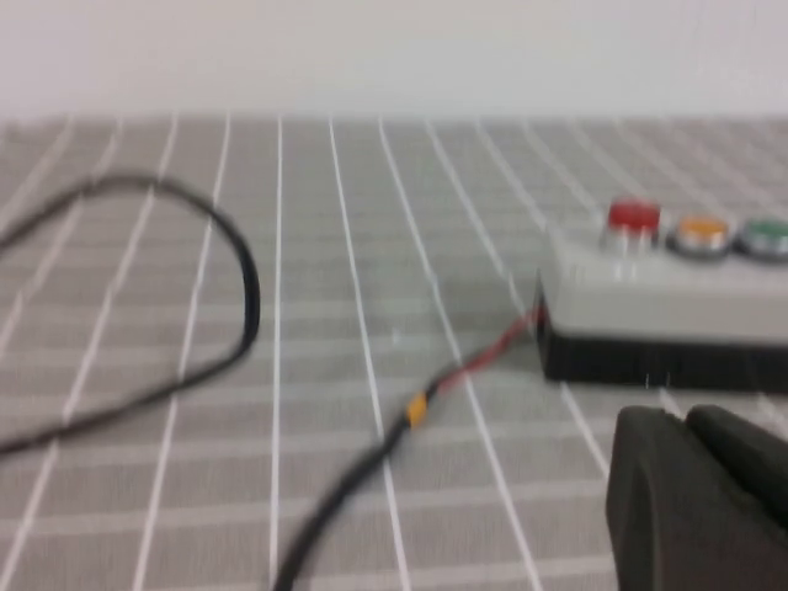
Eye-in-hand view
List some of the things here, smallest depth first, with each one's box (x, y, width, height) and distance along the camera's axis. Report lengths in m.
1. black cable: [272, 348, 214, 243], 0.321 m
2. black cable: [0, 174, 261, 285], 0.556 m

